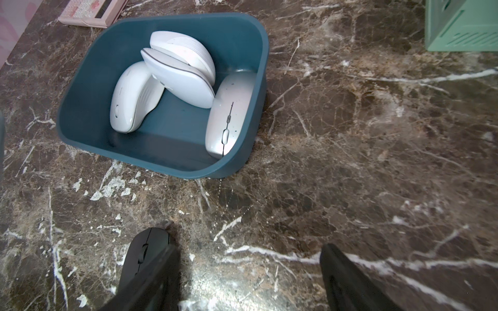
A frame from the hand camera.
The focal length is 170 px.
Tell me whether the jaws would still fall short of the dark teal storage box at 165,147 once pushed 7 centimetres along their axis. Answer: Yes
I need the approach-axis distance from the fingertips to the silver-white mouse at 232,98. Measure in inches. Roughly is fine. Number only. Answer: 6
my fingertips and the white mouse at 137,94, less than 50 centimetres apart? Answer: Yes
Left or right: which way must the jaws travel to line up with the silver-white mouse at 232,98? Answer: left
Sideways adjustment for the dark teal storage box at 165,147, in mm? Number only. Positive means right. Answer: -113
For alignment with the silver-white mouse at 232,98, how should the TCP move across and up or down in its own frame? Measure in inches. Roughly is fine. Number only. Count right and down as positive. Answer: [-1, -2]
